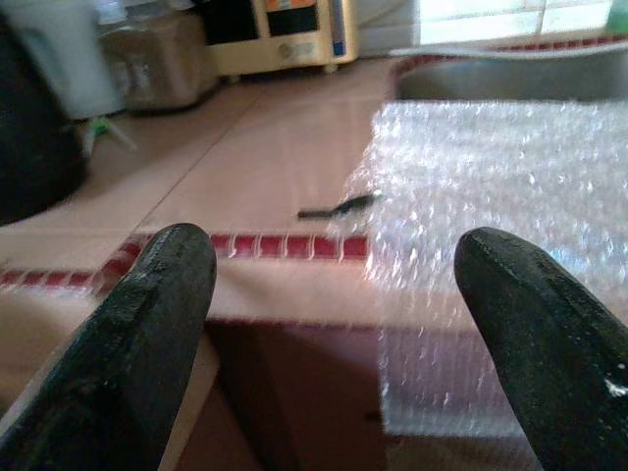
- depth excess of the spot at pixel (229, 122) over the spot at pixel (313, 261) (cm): 22.1
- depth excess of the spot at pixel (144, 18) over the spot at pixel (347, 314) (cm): 18.6
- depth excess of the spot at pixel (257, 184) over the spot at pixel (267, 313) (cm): 5.6
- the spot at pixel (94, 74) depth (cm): 51.5
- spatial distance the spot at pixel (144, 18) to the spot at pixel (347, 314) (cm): 41.9
